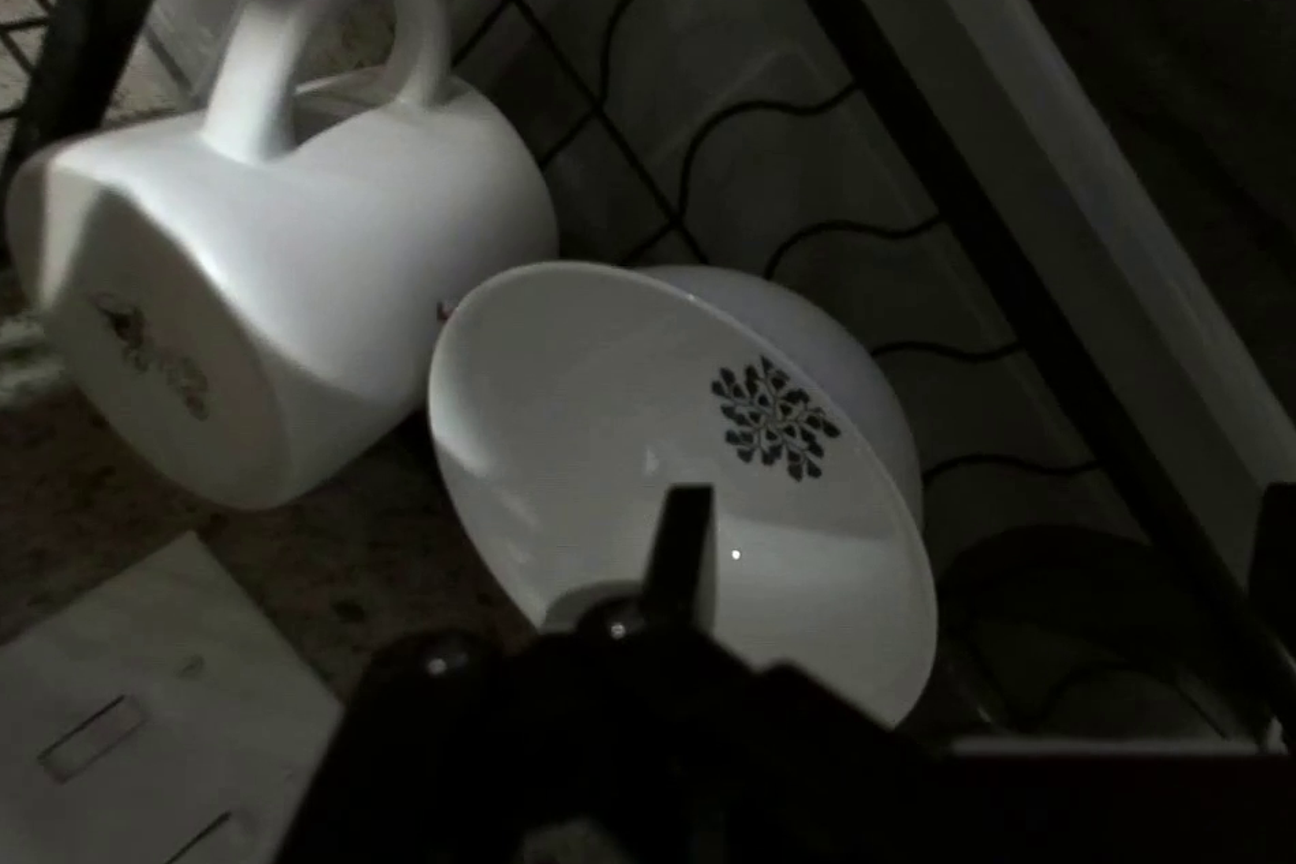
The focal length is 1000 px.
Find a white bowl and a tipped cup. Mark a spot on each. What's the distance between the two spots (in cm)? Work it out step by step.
White bowl: pixel (622, 433), depth ≈ 29.4 cm
Tipped cup: pixel (363, 242), depth ≈ 23.6 cm
Gap across the image ≈ 6.9 cm
Depth gap = 29.4 − 23.6 = 5.8 cm
Distance = √(gap across the image² + depth gap²) = √(6.9² + 5.8²) = 9.0 cm
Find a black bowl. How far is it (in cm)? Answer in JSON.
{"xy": [1052, 575], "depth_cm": 27.7}
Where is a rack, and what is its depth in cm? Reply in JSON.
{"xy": [922, 146], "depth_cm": 21.0}
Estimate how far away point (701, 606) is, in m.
0.136
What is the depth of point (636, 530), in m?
0.302
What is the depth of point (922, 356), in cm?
26.5
